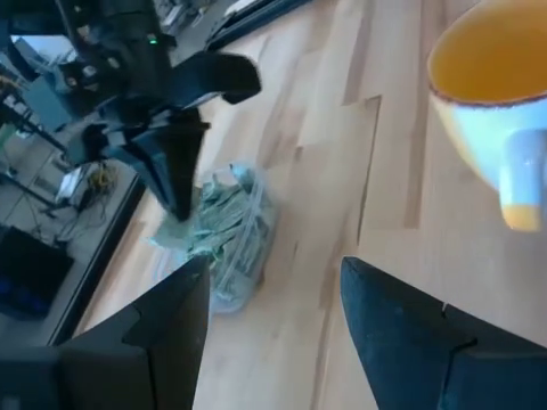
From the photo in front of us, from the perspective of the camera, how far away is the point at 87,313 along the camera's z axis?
452mm

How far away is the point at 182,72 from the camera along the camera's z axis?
228 mm

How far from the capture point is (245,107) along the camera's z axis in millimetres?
516

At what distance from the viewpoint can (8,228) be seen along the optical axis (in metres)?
2.30

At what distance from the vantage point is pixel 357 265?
3.98 inches

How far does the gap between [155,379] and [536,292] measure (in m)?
0.22

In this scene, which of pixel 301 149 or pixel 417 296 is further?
pixel 301 149

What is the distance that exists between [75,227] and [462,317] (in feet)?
10.83

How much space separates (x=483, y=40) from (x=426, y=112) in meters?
0.12

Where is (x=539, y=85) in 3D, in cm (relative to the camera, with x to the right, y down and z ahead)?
(14.6, -6.6, 21.6)

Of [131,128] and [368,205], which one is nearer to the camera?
[131,128]

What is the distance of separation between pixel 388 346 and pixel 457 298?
0.17 m

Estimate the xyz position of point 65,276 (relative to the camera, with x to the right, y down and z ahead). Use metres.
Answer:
(-1.516, 0.519, 2.550)

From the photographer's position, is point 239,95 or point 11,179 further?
point 11,179

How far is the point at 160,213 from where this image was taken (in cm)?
48.9

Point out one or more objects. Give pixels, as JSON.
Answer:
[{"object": "orange cup", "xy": [524, 97]}]

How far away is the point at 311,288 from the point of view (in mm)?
288

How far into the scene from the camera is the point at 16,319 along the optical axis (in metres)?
2.47
